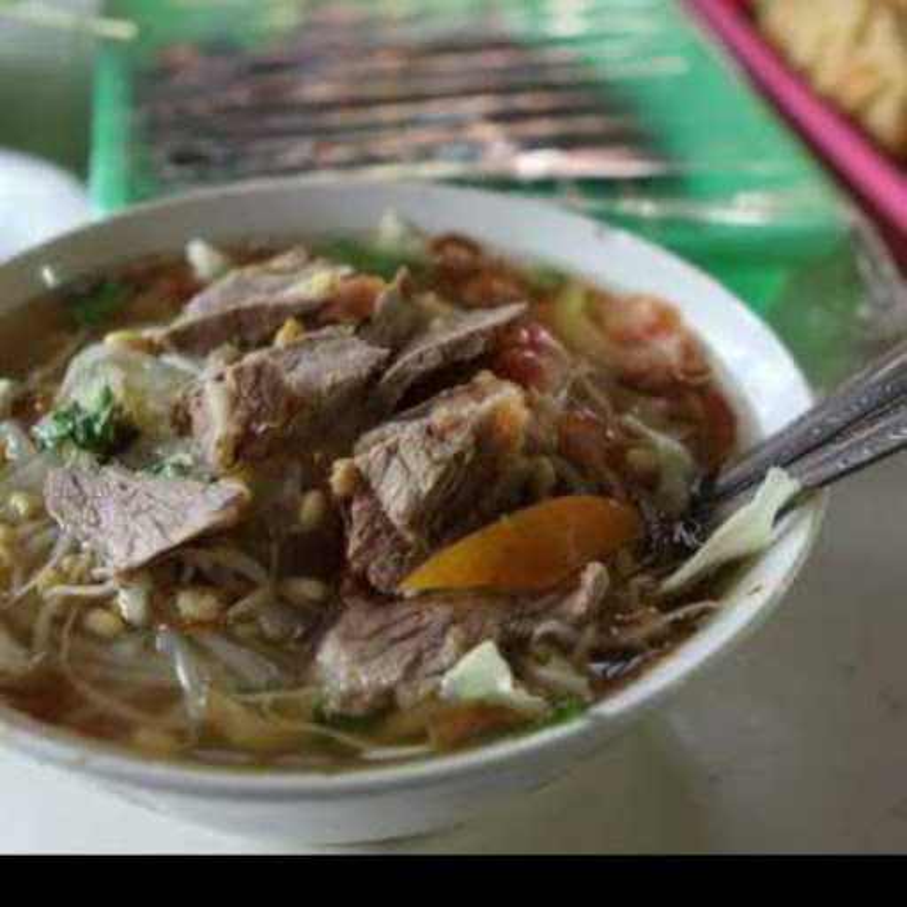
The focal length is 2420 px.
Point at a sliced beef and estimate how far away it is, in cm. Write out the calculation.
Pixel: (434, 638)
Edge pixels: (317, 674), (604, 585)
Span in pixels = sqrt((604 - 317)^2 + (674 - 585)^2) = 300 px
Actual span ≈ 5.1 cm
Distance = focal length * actual span / span in pixels = 2420 * 5.1 / 300 = 41.1 cm
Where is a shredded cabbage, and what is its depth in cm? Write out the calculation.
Pixel: (739, 532)
Edge pixels: (665, 592), (796, 480)
Span in pixels = sqrt((796 - 665)^2 + (592 - 480)^2) = 172 px
Actual span ≈ 3.0 cm
Distance = focal length * actual span / span in pixels = 2420 * 3.0 / 172 = 42.2 cm
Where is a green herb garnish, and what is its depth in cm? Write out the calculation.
Pixel: (87, 427)
Edge pixels: (34, 431), (133, 426)
Span in pixels = sqrt((133 - 34)^2 + (431 - 426)^2) = 99 px
Actual span ≈ 1.8 cm
Distance = focal length * actual span / span in pixels = 2420 * 1.8 / 99 = 44.0 cm
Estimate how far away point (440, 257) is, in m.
0.520
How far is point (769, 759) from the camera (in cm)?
44.8
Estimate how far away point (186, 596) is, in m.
0.423
